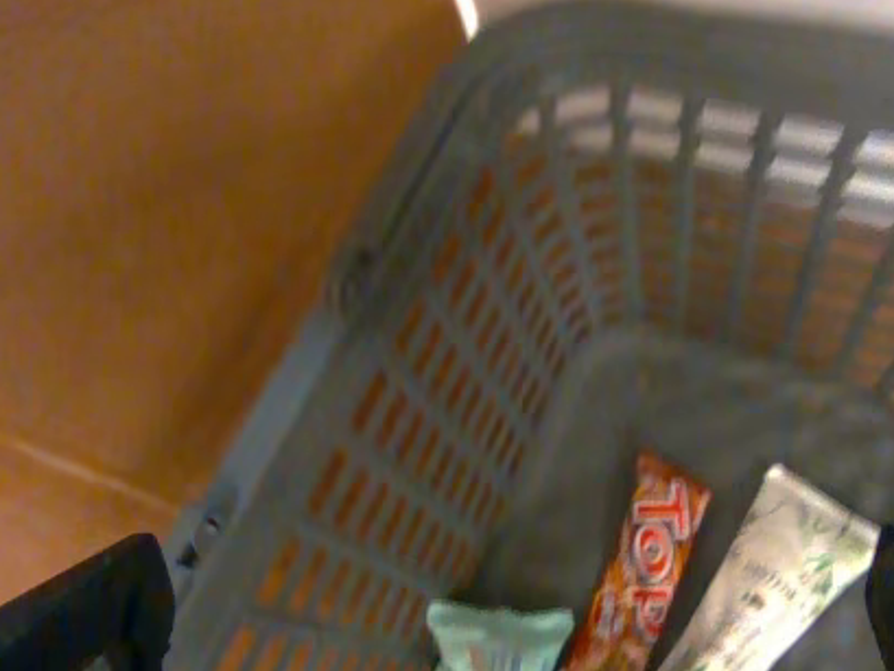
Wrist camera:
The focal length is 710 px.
Along the line the hand is pointing, how far ahead of the fingertips does the Pantene tube at column 807, row 543 lie in cm? Return JSON.
Answer:
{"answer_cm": 23.5}
Should the gripper go up or down in the onboard camera view so it's aimed squarely at the teal packet at column 501, row 643? Return JSON.
Answer:
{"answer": "down"}
How far left or right should I steer the arm to line up with the Pantene tube at column 807, row 543 in cm? Return JSON. Positive means left.
Answer:
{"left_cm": -16.1}
Tell me how far the end effector's fingertips are from the basket at column 748, row 243. Measure in cm. Return JSON.
Answer:
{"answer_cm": 32.8}
